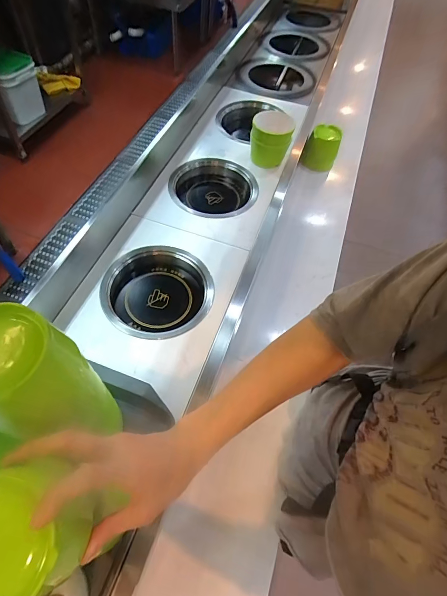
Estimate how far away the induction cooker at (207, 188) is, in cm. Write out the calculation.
Edge pixels: (168, 188), (257, 188)
True size ≈ 23.6 cm
Size in the image = 257 - 168 = 89 px
Focal length ≈ 330 px
Distance = focal length * true size / size in the image = 330 * 23.6 / 89 = 87.5 cm
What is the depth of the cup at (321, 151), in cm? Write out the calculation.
Edge pixels: (329, 124), (313, 172)
True size ≈ 15.8 cm
Size in the image = sqrt((329 - 313)^2 + (172 - 124)^2) = 51 px
Distance = focal length * true size / size in the image = 330 * 15.8 / 51 = 102.2 cm
